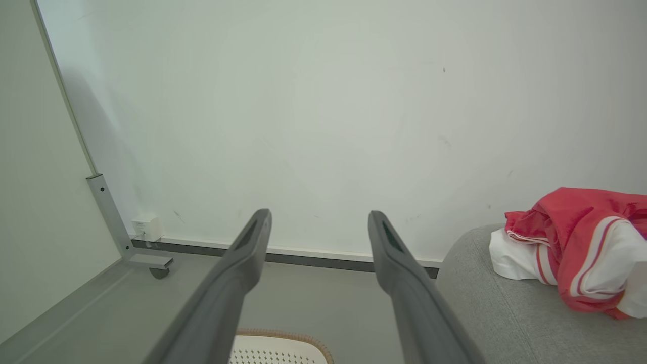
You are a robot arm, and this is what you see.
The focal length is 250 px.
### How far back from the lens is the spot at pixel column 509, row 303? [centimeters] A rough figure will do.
The depth is 29 cm.

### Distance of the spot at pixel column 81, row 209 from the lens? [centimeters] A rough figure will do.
Roughly 72 cm from the viewpoint.

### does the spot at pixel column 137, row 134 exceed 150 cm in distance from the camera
no

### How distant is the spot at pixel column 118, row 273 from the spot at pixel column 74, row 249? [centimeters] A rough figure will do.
I'd say 19 cm.

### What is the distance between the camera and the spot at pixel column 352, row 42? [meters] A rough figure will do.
I'd say 0.57 m.

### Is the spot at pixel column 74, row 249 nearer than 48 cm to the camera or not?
no

